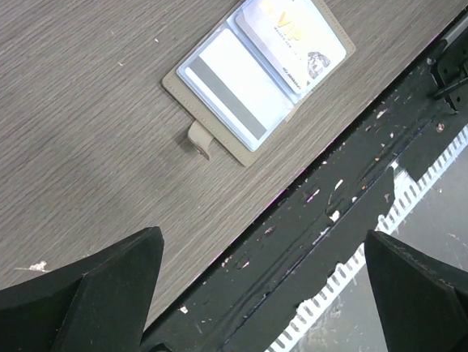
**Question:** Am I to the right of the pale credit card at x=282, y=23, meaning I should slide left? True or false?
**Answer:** False.

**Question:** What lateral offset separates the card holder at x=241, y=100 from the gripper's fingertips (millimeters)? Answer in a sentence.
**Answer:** Compared with the fingertips, the card holder at x=241, y=100 sits off to the side by 20 mm to the left.

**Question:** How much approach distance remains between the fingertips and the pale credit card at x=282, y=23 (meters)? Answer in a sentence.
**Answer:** For the fingertips to be even with the pale credit card at x=282, y=23, the arm must advance 0.222 m.

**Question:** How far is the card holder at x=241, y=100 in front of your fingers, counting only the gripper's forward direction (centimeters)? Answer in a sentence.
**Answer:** The axial distance from the jaws to the card holder at x=241, y=100 is 17.3 cm.

